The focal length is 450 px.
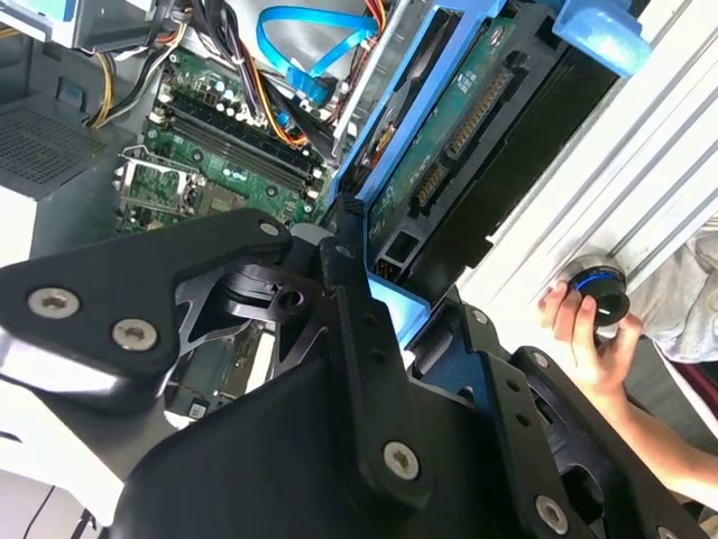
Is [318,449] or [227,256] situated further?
[227,256]

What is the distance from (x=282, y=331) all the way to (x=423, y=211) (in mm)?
51

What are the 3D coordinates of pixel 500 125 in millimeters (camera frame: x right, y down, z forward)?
(36, -35, 110)

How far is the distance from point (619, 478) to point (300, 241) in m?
0.089

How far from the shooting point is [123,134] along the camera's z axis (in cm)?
40.6

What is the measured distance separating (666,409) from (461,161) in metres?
2.269

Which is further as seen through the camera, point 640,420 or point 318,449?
point 640,420

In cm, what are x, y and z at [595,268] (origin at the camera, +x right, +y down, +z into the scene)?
(25.1, 0.2, 46.6)

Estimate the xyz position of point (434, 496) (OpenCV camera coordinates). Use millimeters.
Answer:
(12, 35, 68)

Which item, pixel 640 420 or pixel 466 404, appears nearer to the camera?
pixel 466 404

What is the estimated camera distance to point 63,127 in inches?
14.60

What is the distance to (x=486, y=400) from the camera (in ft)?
0.293

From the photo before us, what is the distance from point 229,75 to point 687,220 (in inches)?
18.60

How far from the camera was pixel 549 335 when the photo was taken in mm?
488

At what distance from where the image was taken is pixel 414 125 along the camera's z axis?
13.5cm

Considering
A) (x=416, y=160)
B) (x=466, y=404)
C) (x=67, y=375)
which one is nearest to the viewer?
(x=67, y=375)

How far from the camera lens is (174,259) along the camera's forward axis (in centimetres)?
8.5

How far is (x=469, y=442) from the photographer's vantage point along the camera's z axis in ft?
0.270

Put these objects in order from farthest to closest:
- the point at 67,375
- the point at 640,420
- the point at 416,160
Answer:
the point at 640,420 → the point at 416,160 → the point at 67,375

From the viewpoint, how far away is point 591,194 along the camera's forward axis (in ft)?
1.462

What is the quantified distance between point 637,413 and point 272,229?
0.647 metres

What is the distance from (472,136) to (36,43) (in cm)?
42.8

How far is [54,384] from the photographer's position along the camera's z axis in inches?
2.40
